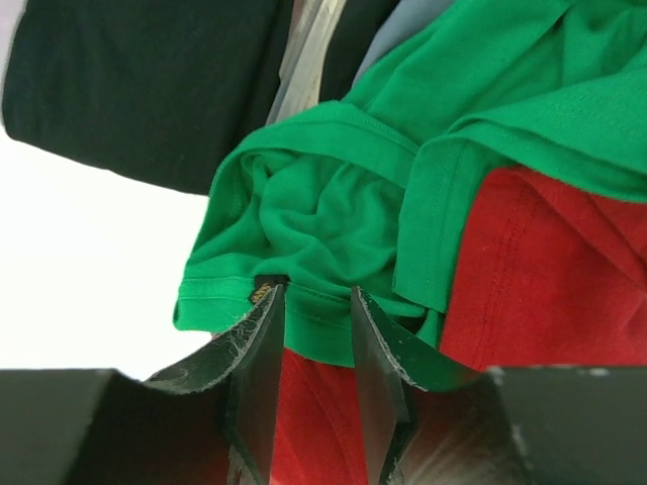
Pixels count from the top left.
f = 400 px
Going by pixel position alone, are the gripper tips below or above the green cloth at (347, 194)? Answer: below
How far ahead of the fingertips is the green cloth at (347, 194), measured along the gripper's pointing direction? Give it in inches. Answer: ~2.7 inches
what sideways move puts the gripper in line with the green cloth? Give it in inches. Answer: 0.6 inches to the right
